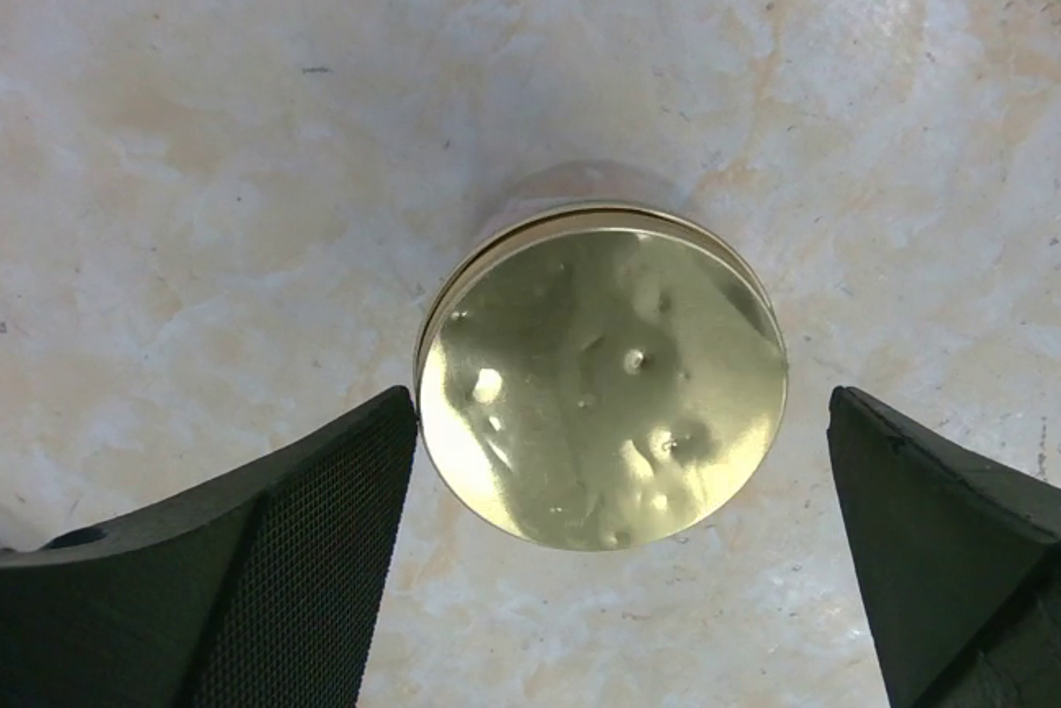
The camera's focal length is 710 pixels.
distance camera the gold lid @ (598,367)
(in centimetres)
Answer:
15.1 cm.
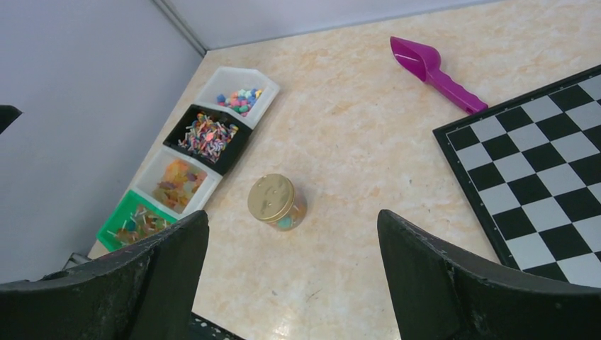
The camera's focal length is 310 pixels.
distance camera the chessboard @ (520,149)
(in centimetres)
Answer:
41.3 cm.
